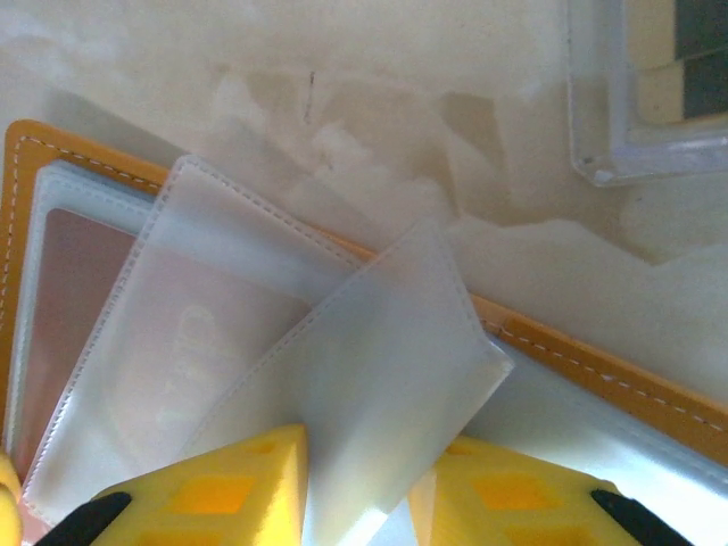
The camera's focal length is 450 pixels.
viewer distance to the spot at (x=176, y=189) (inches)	3.3
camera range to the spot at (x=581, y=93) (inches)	2.8
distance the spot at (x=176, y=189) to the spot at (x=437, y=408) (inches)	2.5
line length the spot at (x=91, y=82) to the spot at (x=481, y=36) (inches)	3.0
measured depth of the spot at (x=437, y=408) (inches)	3.0
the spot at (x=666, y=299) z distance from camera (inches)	3.0
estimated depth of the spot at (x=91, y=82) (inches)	3.5
